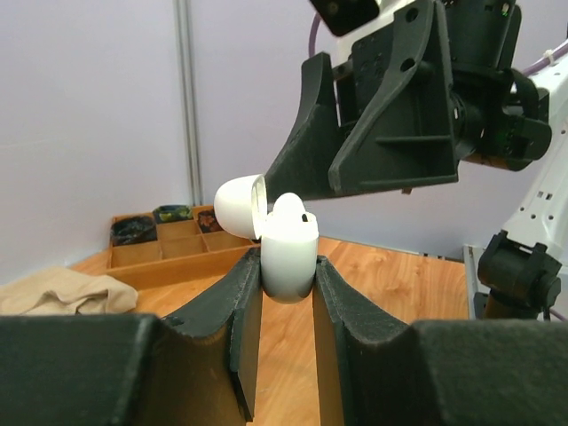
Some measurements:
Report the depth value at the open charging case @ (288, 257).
0.116 meters
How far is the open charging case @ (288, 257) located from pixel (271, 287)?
0.014 meters
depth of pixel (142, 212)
0.865 meters
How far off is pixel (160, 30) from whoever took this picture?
0.816 meters
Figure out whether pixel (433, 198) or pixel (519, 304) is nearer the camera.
pixel (519, 304)
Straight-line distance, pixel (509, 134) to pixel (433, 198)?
0.536 meters
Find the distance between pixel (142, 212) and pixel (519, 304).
0.798 meters
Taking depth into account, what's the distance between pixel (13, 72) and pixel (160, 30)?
0.363 meters
